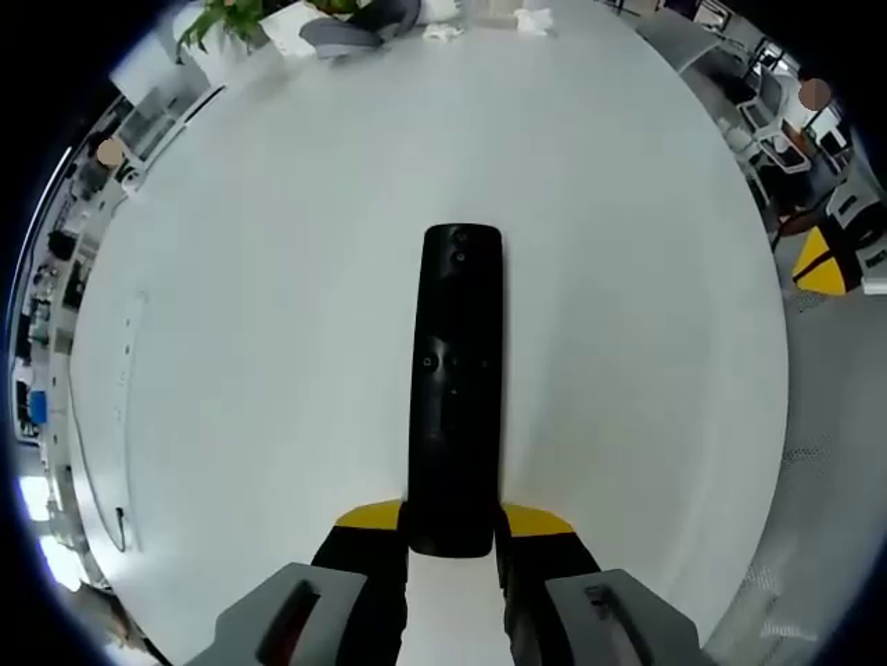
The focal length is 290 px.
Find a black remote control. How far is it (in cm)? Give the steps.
Pixel: (458, 346)
Endpoints: (411, 390), (500, 391)
Apparent span = √((500 - 411)² + (391 - 390)²) = 89 px
True span ≈ 3.5 cm
Distance from the camera = focal length × true span / apparent span = 290 × 3.5 / 89 = 11.4 cm
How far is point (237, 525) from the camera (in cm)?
12.2
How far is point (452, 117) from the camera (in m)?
0.159
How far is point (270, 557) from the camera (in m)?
0.118
